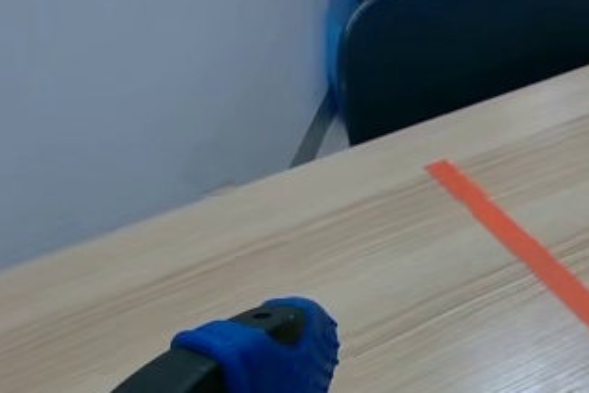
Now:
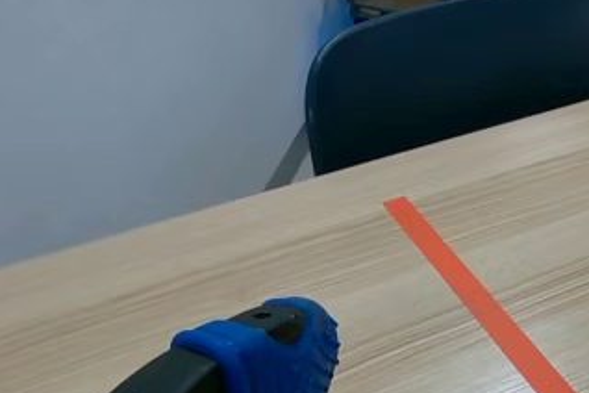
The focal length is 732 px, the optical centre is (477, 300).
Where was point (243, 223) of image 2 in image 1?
[286, 195]
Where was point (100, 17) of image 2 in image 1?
[115, 11]
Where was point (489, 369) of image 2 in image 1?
[553, 321]
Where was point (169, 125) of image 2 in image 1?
[188, 117]
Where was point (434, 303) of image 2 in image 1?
[488, 260]
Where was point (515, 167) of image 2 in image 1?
[555, 124]
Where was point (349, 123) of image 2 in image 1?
[382, 90]
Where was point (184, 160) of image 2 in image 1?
[205, 152]
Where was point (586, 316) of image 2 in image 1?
out of view
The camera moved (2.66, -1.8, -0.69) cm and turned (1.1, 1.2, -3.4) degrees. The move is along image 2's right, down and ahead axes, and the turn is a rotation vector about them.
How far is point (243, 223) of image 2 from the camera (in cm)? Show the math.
Match in image 1: (286, 195)
Lens distortion: small
With the camera's turn undone = (286, 195) rotated by (-1.1, -1.2, 3.4) degrees = (276, 197)
Shift in x = 276 - 243 = 33 px
Pixels from centre = 276 - 477 = -201 px
Depth = (focal length * move right - pixels from centre * move ahead) / shift = (732 * 2.66 - (-201) * (-0.69)) / 33 = (1947.12 - 138.69) / 33 = 1808.43 / 33 = 54.8 cm
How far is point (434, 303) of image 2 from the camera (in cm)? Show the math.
Match in image 1: (488, 260)
Lens distortion: small
With the camera's turn undone = (488, 260) rotated by (-1.1, -1.2, 3.4) degrees = (475, 274)
Shift in x = 475 - 434 = 41 px
Pixels from centre = 475 - 477 = -2 px
Depth = (focal length * move right - pixels from centre * move ahead) / shift = (732 * 2.66 - (-2) * (-0.69)) / 41 = (1947.12 - 1.38) / 41 = 1945.74 / 41 = 47.5 cm
